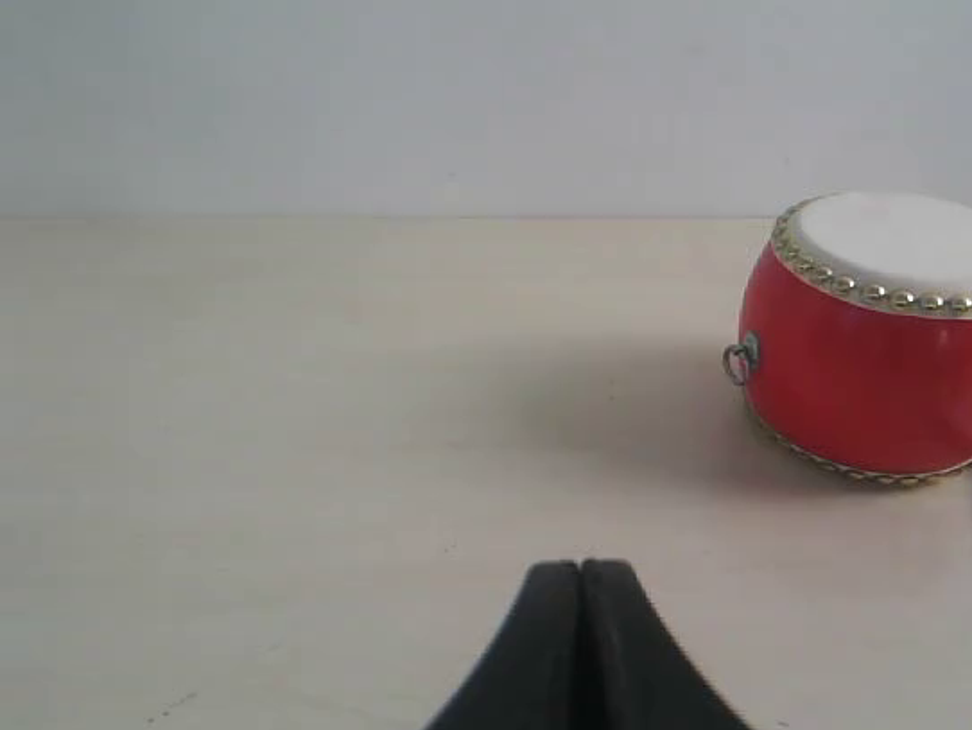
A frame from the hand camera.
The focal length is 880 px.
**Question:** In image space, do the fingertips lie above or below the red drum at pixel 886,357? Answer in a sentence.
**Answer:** The fingertips appear below the red drum at pixel 886,357 in the image.

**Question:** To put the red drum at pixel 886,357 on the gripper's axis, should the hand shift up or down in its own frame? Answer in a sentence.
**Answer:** To aim directly at the red drum at pixel 886,357, the end effector must shift, in its own frame, down.

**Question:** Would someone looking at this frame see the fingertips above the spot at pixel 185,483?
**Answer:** No.

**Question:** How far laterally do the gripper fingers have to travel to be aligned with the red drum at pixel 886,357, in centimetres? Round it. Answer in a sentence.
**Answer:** The TCP must translate sideways to align with the red drum at pixel 886,357, by 13 centimetres to the right.

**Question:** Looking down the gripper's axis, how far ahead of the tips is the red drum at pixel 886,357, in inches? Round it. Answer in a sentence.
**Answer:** The gripper's remaining advance to be level with the red drum at pixel 886,357 is 10 inches.

